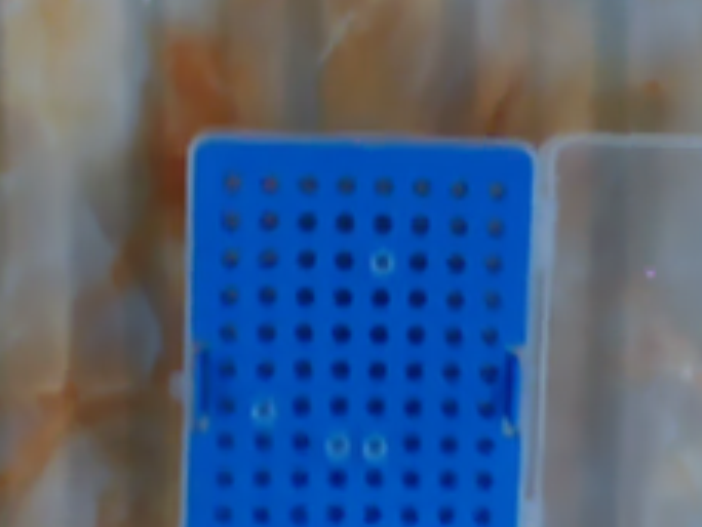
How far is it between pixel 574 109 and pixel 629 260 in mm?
43

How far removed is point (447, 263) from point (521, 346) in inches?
1.07

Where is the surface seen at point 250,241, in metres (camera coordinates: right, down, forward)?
(-0.024, -0.005, 0.331)

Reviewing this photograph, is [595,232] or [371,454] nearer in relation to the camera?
[371,454]

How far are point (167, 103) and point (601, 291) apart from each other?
12.4 cm

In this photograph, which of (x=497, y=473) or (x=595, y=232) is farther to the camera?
(x=595, y=232)

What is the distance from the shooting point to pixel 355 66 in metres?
0.358

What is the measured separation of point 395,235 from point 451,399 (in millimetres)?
43

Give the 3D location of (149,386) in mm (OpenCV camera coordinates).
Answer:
(-53, 32, 370)

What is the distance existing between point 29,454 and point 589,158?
0.544ft

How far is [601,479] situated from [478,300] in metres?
0.075

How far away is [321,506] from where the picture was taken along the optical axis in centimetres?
34.1

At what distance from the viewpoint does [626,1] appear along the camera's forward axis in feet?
1.171

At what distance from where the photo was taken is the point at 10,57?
35.6 cm

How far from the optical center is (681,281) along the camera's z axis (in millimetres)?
368

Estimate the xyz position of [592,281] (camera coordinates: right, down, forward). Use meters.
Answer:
(0.064, 0.005, 0.368)

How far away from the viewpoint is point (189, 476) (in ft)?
1.116

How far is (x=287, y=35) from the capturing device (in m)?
0.357

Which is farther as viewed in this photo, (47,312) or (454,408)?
(47,312)

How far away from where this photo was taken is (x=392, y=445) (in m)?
0.339

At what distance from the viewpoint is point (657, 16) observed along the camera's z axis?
1.173 feet
